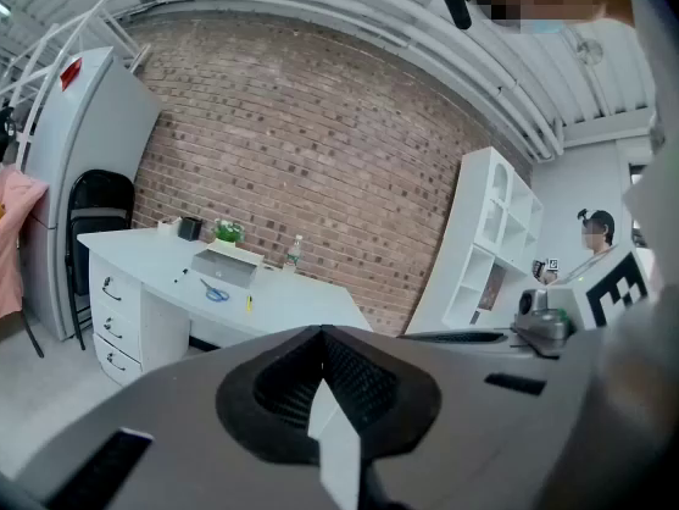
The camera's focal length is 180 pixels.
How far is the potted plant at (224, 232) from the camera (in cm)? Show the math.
Physical size ≈ 16.8 cm
Edges: (213, 230), (243, 236)
Size in pixels = √((243 − 213)² + (236 − 230)²) = 31 px
Depth = focal length × physical size ÷ size in pixels = 180 × 16.8 ÷ 31 = 97.5 cm
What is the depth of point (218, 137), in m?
0.980
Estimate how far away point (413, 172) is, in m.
1.142
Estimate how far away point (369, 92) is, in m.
1.063
